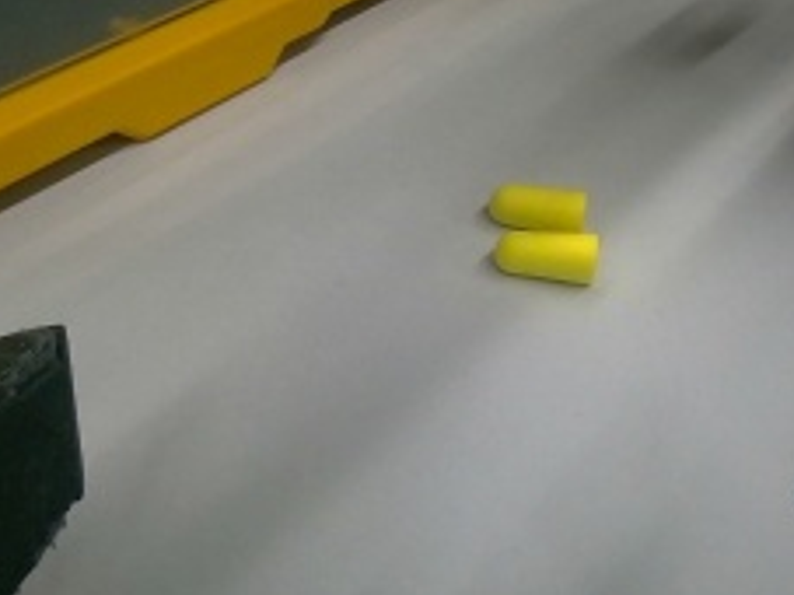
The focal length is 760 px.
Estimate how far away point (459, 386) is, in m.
0.174
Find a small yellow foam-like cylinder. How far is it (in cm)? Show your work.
Location: (557, 257)
Endpoints: (498, 247), (595, 261)
Size in pixels = sqrt((595 - 498)^2 + (261 - 247)^2) = 98 px
Actual size ≈ 2.4 cm
Depth = focal length * actual size / size in pixels = 760 * 2.4 / 98 = 18.6 cm
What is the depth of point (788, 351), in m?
0.180
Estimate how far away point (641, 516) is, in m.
0.153
